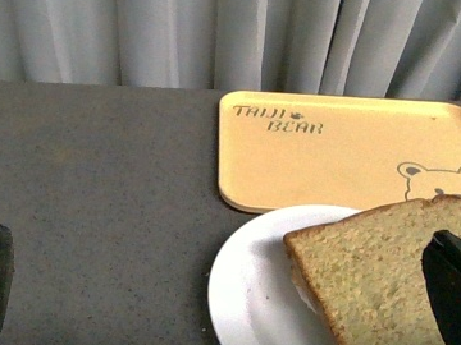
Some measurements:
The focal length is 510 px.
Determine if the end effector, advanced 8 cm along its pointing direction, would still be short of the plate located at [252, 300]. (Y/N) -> Y
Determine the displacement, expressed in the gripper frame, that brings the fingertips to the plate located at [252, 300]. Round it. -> Right 5 cm / down 22 cm / forward 18 cm
